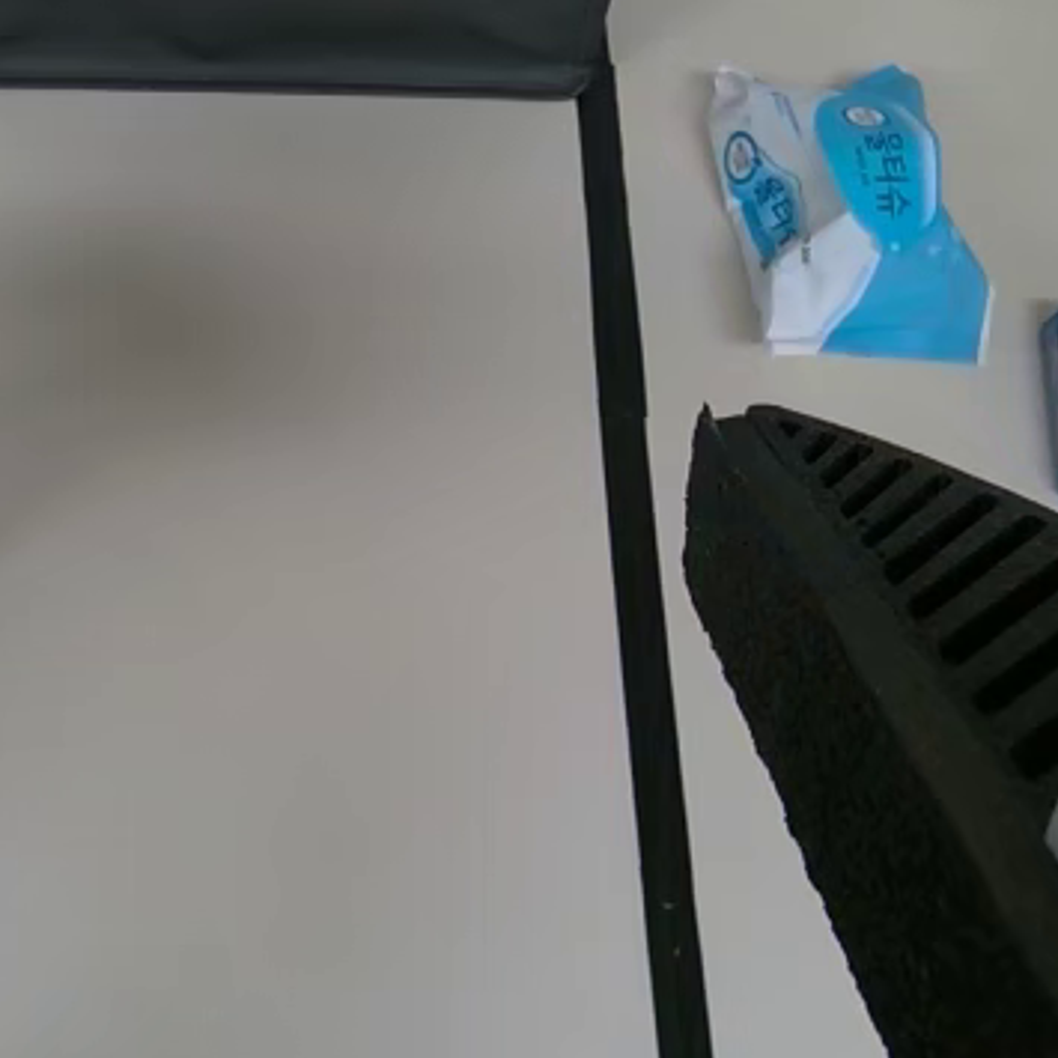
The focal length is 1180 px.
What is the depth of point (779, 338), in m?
0.454
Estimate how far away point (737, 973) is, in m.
0.385
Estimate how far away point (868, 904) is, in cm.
7.6
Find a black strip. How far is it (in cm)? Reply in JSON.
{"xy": [678, 979], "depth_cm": 38.4}
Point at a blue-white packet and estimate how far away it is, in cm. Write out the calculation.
Position in the image: (862, 266)
Opposite edges: (744, 244), (939, 189)
Size in the image = sqrt((939 - 744)^2 + (244 - 189)^2) = 203 px
True size ≈ 7.7 cm
Depth = focal length * true size / size in the image = 1180 * 7.7 / 203 = 44.8 cm
